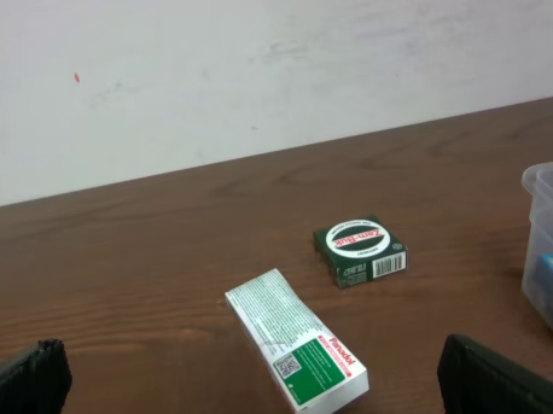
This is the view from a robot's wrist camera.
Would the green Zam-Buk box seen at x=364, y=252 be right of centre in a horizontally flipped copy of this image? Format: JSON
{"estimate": "no"}

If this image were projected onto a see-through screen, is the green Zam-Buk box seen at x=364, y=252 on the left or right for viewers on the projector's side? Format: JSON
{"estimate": "right"}

